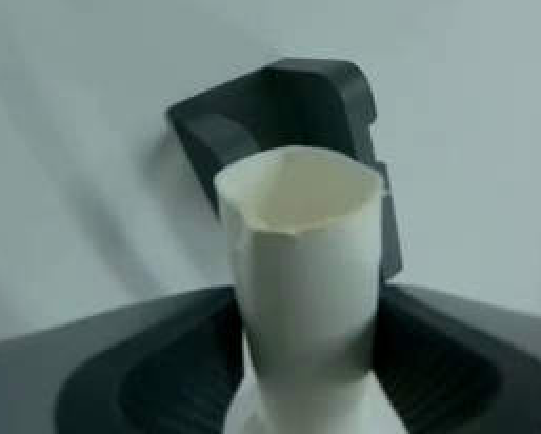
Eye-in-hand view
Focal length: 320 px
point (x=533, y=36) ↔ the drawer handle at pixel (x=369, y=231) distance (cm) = not in the image
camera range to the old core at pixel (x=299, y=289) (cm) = 7.5
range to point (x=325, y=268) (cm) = 7.2
